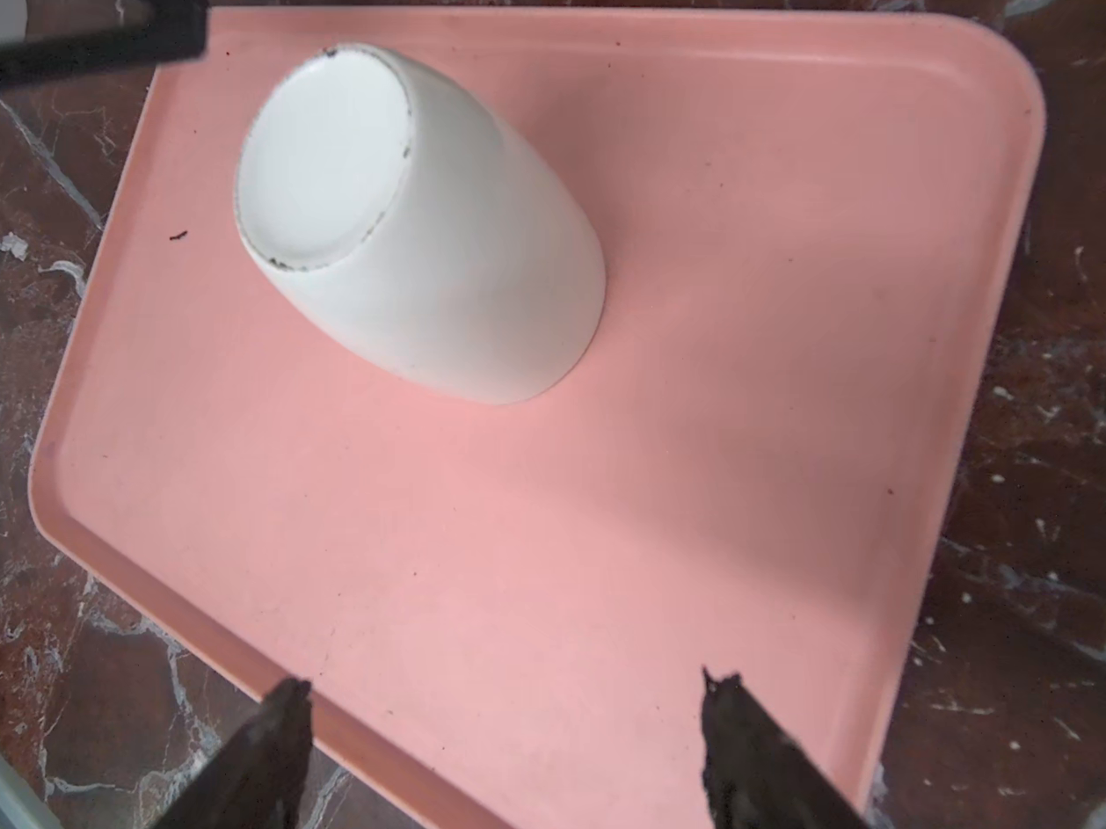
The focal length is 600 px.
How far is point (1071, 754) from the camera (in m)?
0.145
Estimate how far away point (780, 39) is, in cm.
19.4
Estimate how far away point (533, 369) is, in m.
0.191
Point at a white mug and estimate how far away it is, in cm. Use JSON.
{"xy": [418, 233], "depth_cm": 13.0}
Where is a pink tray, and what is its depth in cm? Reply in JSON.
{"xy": [500, 570], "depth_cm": 21.0}
